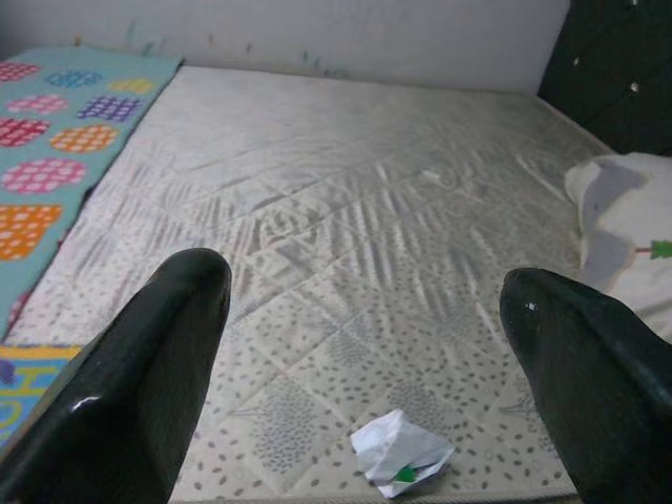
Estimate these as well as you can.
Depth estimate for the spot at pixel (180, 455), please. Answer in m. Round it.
0.08 m
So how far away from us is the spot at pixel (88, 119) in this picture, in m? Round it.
0.93 m
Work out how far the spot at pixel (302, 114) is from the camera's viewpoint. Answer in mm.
1100 mm
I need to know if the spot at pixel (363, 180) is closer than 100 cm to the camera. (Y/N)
Y
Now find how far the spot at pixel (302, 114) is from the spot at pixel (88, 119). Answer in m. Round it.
0.49 m
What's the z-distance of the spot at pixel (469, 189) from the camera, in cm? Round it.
89 cm
